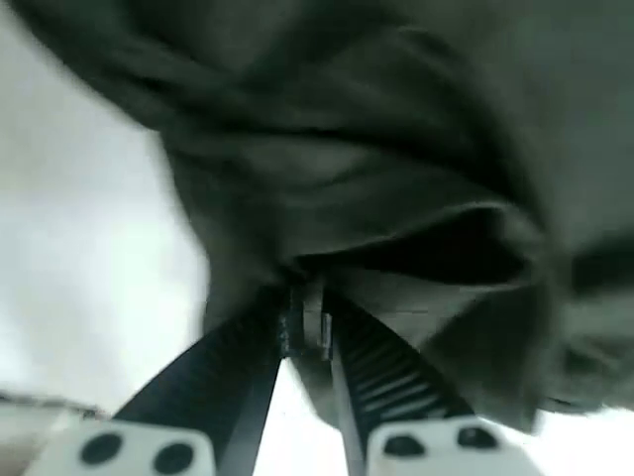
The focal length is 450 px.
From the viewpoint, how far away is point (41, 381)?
20.7 cm

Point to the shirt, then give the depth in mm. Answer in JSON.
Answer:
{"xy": [395, 148], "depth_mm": 120}

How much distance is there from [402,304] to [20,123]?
0.427 feet

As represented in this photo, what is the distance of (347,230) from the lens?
130 mm

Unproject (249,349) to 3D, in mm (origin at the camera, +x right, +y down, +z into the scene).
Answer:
(-18, 26, 104)

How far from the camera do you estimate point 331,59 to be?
11.1 centimetres

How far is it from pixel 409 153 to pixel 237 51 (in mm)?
52

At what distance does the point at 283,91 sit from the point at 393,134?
0.102 feet

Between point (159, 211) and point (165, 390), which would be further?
point (159, 211)

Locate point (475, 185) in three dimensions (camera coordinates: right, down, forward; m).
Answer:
(0.039, -0.014, 0.118)

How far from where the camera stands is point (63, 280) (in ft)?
0.56

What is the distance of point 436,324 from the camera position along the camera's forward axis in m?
0.14

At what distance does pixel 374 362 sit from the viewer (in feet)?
0.33

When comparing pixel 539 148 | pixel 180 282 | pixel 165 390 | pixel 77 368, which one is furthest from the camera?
pixel 77 368

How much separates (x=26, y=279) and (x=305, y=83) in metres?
0.14

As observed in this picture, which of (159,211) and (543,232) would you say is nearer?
(543,232)

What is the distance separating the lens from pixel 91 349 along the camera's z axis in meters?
0.19

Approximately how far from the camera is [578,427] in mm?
175
